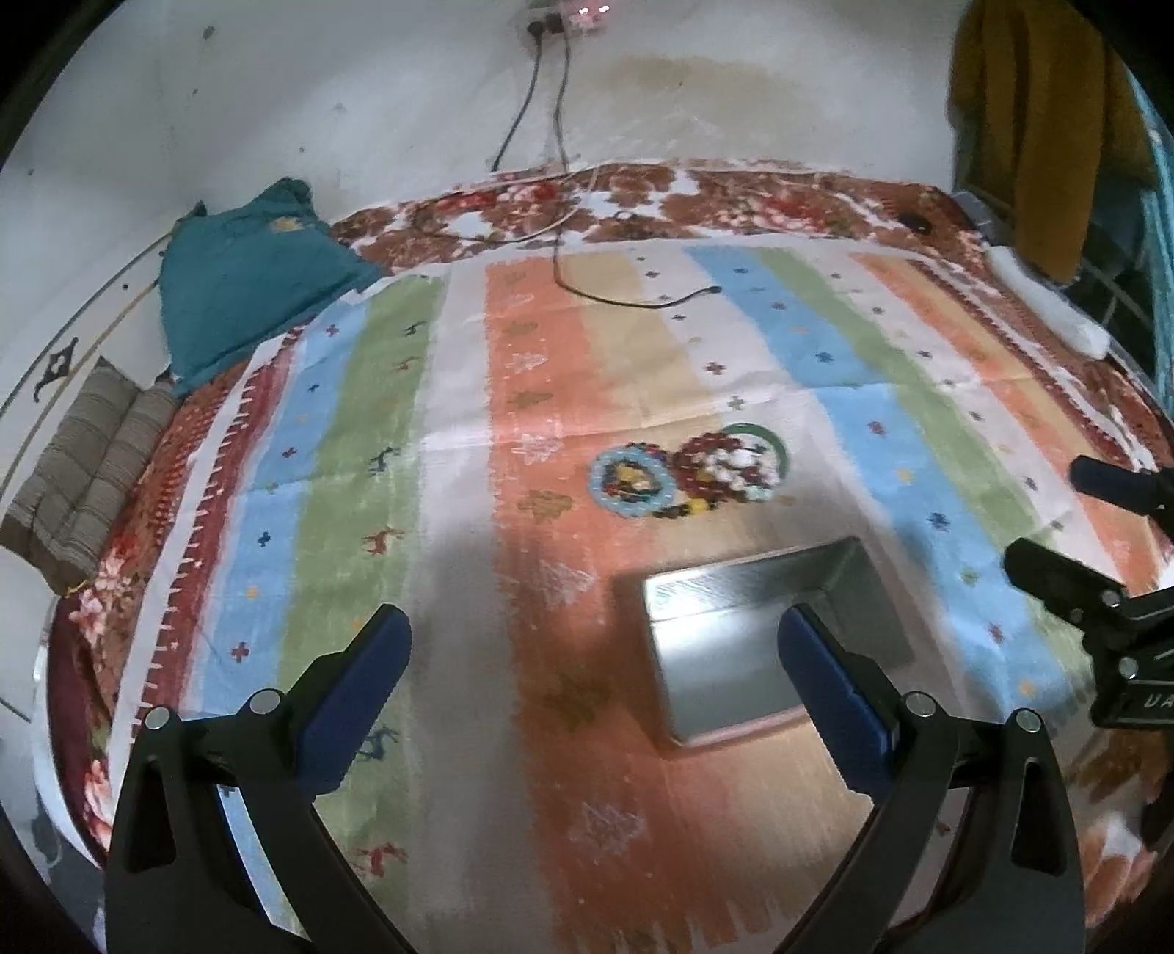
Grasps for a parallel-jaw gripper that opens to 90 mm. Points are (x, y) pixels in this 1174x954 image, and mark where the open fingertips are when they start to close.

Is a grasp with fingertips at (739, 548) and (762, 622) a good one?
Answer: Yes

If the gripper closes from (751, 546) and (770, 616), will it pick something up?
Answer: Yes

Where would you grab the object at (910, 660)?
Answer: [[740, 553], [769, 612]]

